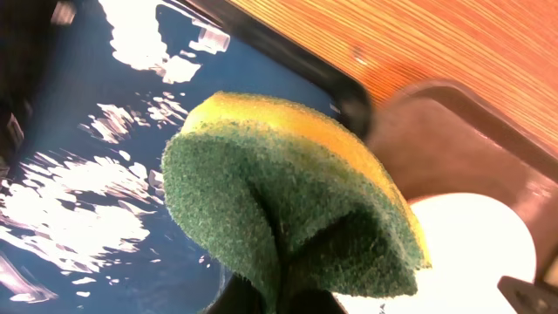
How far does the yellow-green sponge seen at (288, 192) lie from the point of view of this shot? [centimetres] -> Depth: 7.4 cm.
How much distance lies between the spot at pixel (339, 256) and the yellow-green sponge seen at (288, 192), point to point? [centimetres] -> Best guess: 2.2 cm.
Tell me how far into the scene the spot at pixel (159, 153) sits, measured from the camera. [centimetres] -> Around 18.0 cm.
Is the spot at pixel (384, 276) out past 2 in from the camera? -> Yes.
